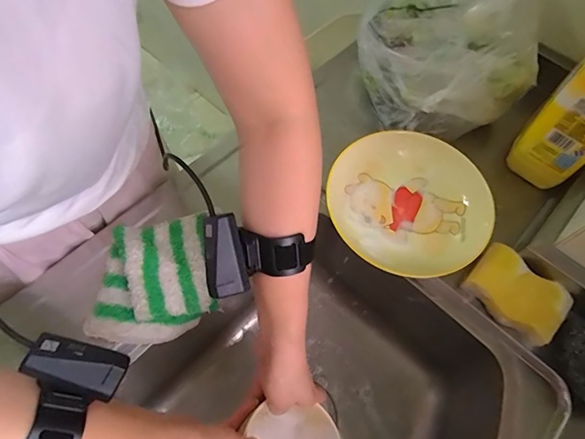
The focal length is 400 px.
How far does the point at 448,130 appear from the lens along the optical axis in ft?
1.86

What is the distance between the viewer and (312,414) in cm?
43.3

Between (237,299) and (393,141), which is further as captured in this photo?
(237,299)

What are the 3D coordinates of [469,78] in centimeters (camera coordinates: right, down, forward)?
(22.1, -17.5, 50.3)

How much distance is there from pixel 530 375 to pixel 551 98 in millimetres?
310

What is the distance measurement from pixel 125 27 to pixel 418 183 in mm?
401

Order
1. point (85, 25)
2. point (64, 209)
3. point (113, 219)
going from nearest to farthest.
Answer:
point (85, 25)
point (64, 209)
point (113, 219)

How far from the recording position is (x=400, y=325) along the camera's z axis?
0.62m

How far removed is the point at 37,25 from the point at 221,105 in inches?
56.13

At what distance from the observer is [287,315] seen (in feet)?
1.18

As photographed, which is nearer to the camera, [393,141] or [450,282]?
[450,282]

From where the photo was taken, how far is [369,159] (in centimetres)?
54.2

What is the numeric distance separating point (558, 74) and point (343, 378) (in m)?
0.56

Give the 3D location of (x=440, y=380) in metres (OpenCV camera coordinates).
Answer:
(0.214, 0.232, 0.579)

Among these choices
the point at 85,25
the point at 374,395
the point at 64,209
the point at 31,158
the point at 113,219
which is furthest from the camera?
the point at 374,395

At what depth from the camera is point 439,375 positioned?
583 millimetres

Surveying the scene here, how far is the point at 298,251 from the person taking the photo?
1.150 feet

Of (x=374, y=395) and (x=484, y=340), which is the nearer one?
(x=484, y=340)

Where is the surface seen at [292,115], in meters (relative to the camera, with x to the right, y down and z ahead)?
(0.000, -0.081, 0.313)

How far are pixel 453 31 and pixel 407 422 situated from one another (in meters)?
0.54

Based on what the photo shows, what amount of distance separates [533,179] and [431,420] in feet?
1.19

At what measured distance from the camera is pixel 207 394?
0.59 meters

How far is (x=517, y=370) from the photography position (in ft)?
1.49
